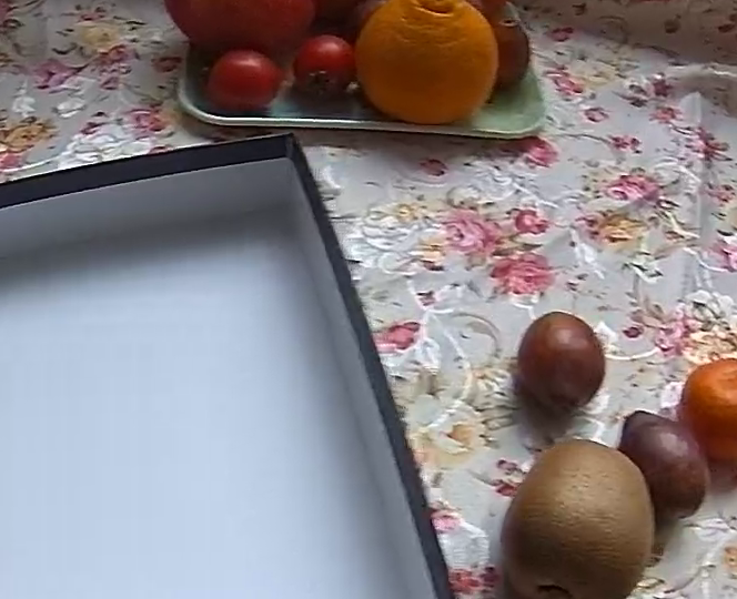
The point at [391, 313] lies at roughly 34 cm from the camera.
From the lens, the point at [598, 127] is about 43 cm away.
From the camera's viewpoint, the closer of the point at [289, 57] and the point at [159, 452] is the point at [159, 452].
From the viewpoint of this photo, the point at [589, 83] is 46 cm away.
